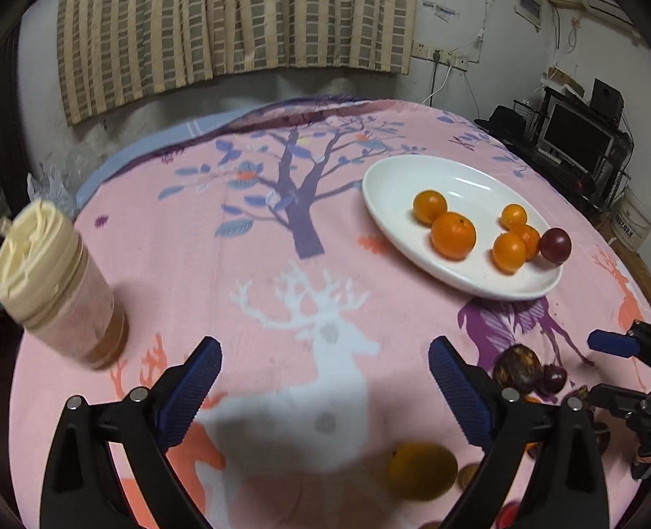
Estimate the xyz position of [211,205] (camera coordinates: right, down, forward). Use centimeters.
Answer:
(-13.4, -6.9, 28.4)

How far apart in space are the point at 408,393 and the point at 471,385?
9.6 centimetres

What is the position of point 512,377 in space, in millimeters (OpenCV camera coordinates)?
(135, 81, 142)

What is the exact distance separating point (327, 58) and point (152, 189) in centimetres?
85.2

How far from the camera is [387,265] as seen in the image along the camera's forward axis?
22.8 centimetres

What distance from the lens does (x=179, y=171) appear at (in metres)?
0.344

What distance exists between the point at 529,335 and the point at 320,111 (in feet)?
1.788

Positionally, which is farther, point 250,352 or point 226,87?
point 226,87

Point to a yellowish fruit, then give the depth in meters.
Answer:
[422, 471], 0.097 meters

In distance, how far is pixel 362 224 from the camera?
26.9 cm

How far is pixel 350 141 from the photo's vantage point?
1.393 feet

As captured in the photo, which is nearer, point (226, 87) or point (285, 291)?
point (285, 291)

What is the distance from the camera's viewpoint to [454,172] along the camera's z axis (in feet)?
1.118

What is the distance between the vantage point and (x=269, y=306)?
199mm

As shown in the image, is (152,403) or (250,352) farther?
(250,352)

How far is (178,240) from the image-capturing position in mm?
242

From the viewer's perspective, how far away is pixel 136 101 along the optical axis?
2.287 ft

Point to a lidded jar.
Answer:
(59, 285)

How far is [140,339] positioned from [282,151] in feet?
1.113
